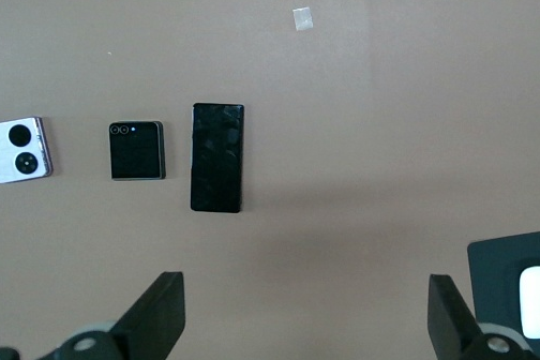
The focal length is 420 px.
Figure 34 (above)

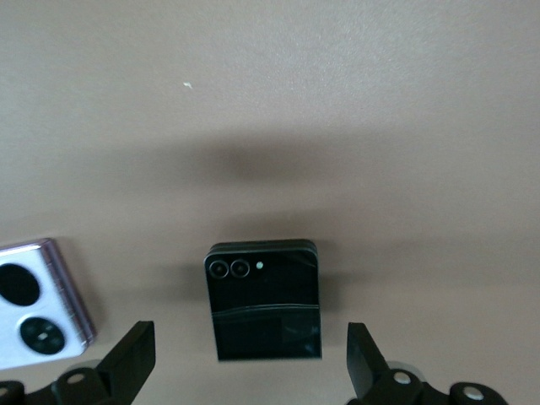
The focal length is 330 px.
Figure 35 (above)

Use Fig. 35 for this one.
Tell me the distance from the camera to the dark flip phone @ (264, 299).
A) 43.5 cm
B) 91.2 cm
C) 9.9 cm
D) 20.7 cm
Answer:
D)
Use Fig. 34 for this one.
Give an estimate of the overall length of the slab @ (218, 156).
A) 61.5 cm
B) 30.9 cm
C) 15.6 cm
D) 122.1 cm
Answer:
C)
